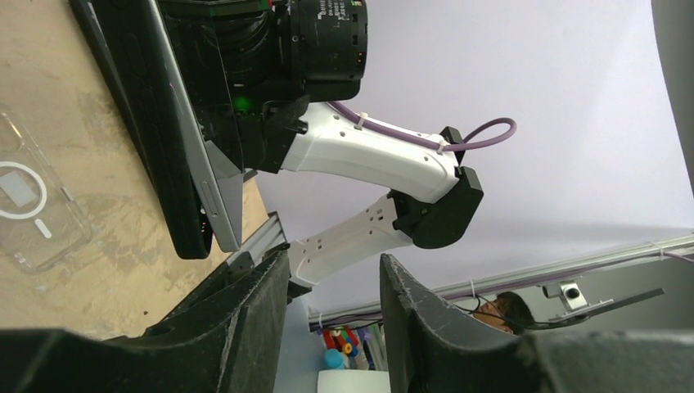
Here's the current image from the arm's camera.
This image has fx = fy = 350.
Measured from the fingertips, the case near column 44, row 227 is 35.0 cm away.
